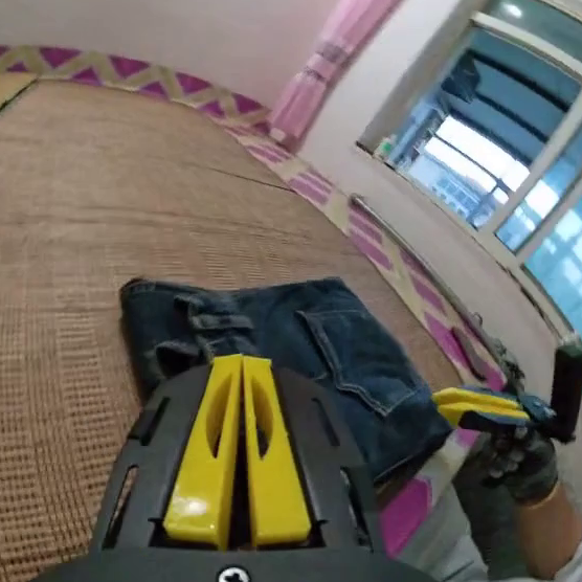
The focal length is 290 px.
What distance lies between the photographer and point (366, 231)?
1.204m

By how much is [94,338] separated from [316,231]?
624mm

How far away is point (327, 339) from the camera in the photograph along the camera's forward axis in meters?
0.344

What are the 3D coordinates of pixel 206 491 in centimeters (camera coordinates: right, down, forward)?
(-2.0, 4.9, 5.9)

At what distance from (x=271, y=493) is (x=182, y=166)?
2.469 ft

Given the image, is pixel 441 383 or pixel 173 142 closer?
pixel 441 383

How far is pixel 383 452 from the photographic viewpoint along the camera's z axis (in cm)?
25.8

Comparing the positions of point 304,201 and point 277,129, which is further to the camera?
point 277,129

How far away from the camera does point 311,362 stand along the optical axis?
0.301 m

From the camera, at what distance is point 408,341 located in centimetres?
59.7

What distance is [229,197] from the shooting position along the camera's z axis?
64.9 cm

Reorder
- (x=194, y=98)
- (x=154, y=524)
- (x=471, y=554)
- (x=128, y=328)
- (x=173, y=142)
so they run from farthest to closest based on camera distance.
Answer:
(x=194, y=98)
(x=173, y=142)
(x=471, y=554)
(x=128, y=328)
(x=154, y=524)

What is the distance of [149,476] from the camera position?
0.059 m

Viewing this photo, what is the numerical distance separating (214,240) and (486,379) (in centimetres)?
85.6

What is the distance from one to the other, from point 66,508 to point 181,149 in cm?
89.7

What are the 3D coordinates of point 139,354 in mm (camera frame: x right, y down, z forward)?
(-125, 49, 220)

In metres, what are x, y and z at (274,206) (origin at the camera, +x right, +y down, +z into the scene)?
(-0.037, -0.216, 0.754)

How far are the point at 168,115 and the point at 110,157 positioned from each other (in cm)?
79.7

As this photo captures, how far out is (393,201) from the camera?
1.498 meters

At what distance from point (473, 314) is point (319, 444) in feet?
4.521

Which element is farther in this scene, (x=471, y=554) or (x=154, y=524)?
(x=471, y=554)

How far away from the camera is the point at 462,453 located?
0.437 metres

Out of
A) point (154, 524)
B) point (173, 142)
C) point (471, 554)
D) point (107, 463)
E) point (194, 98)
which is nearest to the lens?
point (154, 524)
